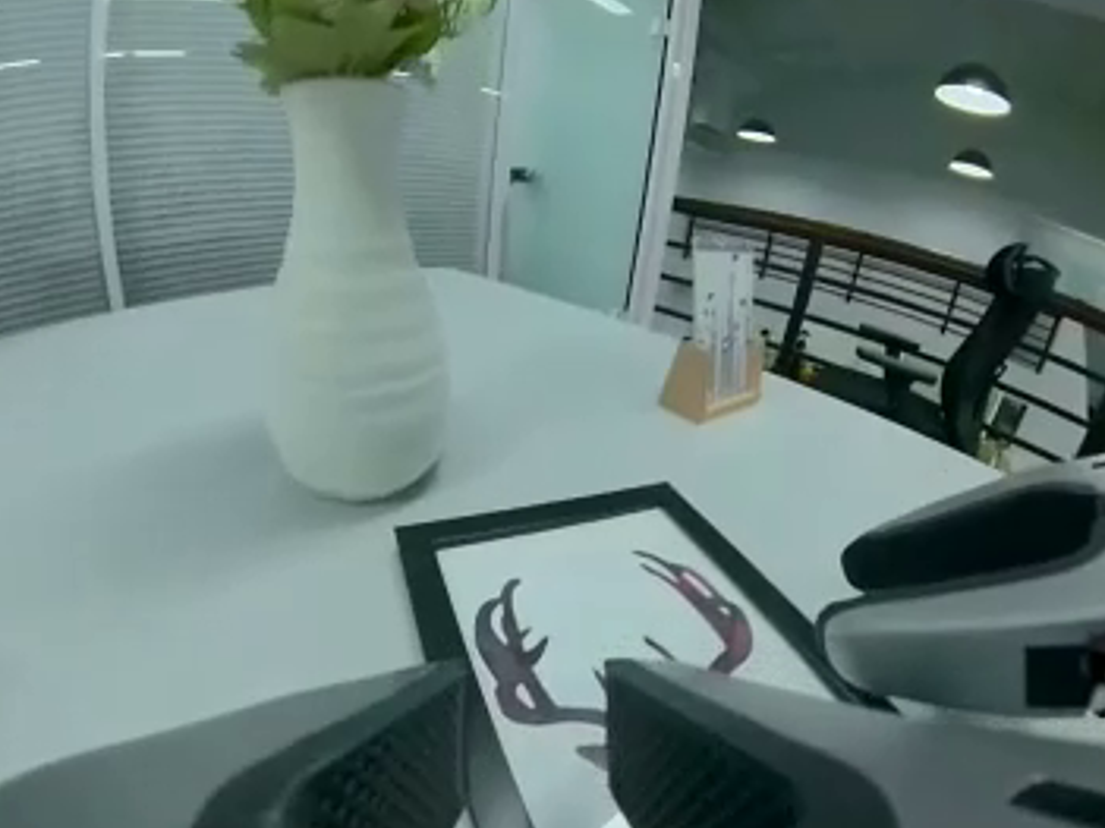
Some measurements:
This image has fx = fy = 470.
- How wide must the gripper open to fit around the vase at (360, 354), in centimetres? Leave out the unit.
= 7.2
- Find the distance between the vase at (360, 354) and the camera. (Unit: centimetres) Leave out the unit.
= 20.2
